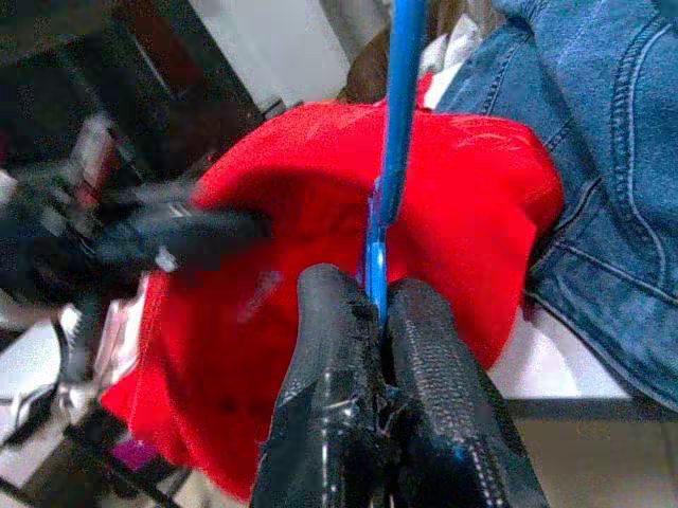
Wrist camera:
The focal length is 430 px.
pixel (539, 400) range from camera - 196 millimeters
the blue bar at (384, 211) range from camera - 83 millimeters
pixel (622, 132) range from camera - 195 millimeters
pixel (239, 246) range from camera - 183 millimeters
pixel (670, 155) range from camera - 179 millimeters
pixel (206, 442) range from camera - 215 millimeters
